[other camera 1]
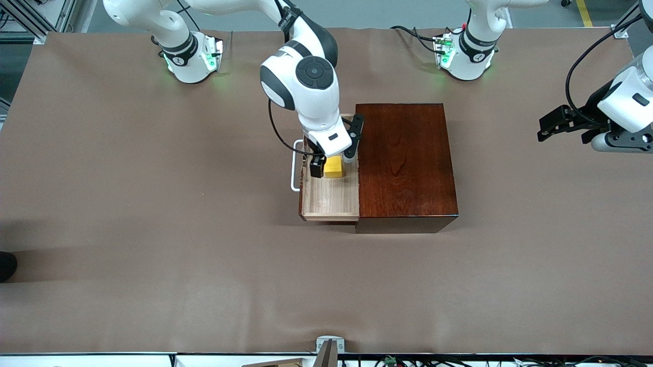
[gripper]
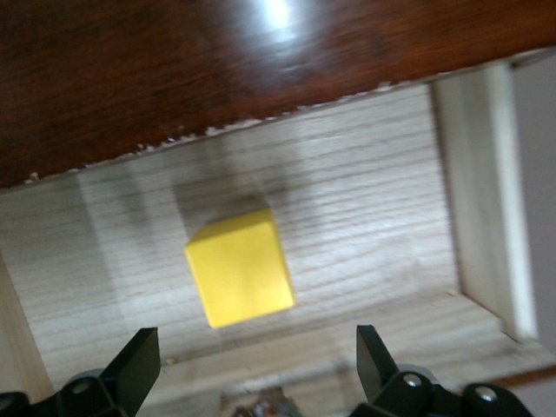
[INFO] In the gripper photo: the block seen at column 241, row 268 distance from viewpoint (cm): 17.4
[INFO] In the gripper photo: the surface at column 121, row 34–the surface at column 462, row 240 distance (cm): 22.1
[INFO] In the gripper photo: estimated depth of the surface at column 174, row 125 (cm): 12.6
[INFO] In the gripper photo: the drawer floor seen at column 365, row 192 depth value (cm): 22.1
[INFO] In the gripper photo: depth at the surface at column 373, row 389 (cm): 12.1
